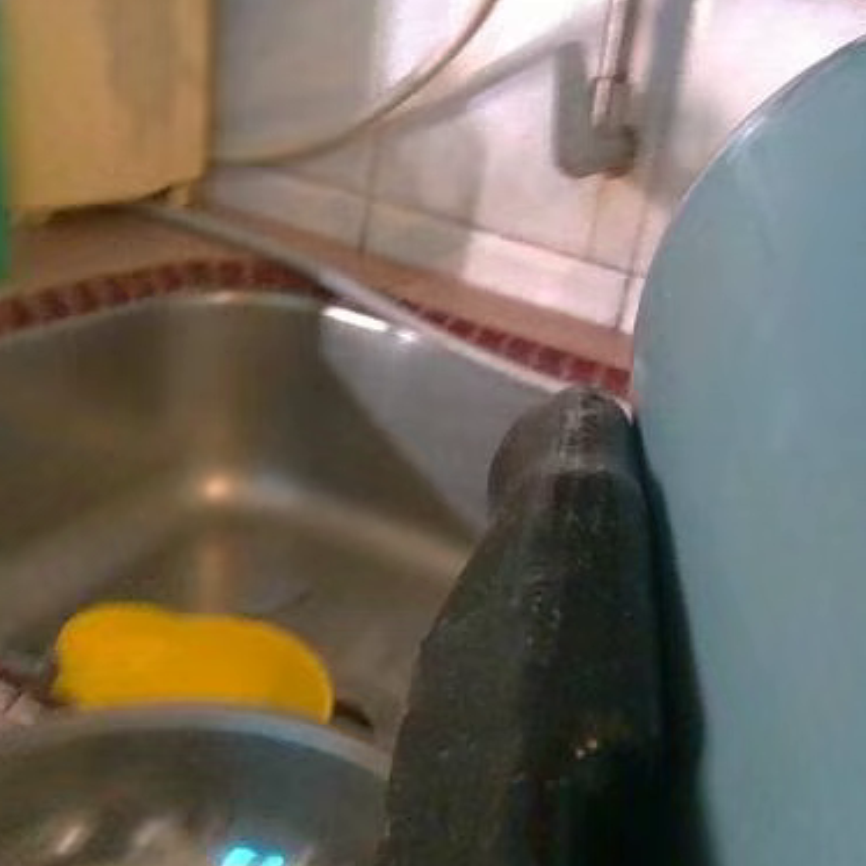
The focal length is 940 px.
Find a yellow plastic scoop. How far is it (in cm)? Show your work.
Location: (124, 651)
Endpoints: (56, 652), (324, 668)
Apparent size = sqrt((324 - 56)^2 + (668 - 652)^2) = 268 px
Physical size ≈ 10.7 cm
Distance from the camera = focal length * physical size / apparent size = 940 * 10.7 / 268 = 37.5 cm
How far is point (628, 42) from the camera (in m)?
0.516
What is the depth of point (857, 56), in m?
0.081
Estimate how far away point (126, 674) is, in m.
0.384
